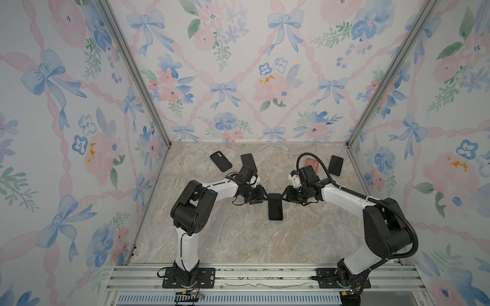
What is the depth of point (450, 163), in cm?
64.3
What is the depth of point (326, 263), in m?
0.805
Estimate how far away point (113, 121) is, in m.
0.770
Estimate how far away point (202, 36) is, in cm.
80.5
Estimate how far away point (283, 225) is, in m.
0.901
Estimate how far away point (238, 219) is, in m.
0.919
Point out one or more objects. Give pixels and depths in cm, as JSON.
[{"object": "phone with pink edge", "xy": [245, 158], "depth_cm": 115.6}, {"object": "aluminium rail frame", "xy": [235, 284], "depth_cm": 74.6}, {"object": "black phone", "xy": [334, 166], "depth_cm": 111.5}]
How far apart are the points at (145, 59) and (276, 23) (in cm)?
59.8
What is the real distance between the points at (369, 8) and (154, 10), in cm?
83.0
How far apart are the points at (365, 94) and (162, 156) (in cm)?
122.9
